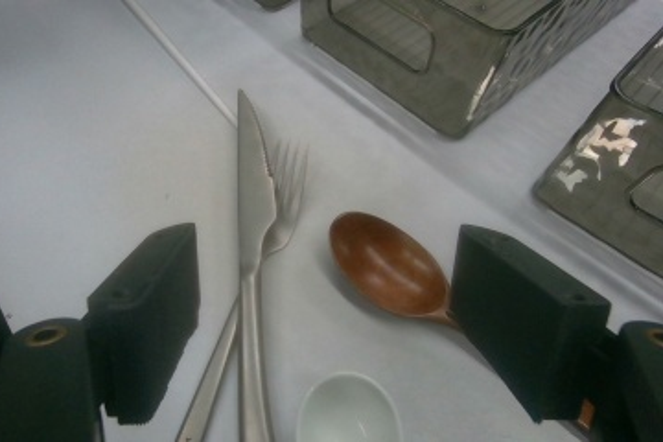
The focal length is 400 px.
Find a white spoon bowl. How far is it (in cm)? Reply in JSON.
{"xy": [348, 409], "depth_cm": 16.4}
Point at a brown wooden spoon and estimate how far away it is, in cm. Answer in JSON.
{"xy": [387, 267], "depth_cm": 19.1}
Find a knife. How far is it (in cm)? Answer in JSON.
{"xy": [255, 229], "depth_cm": 20.8}
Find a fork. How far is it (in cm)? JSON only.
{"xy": [288, 181], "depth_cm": 23.9}
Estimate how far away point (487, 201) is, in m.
0.23
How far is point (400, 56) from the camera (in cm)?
23.9
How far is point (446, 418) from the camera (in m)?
0.17
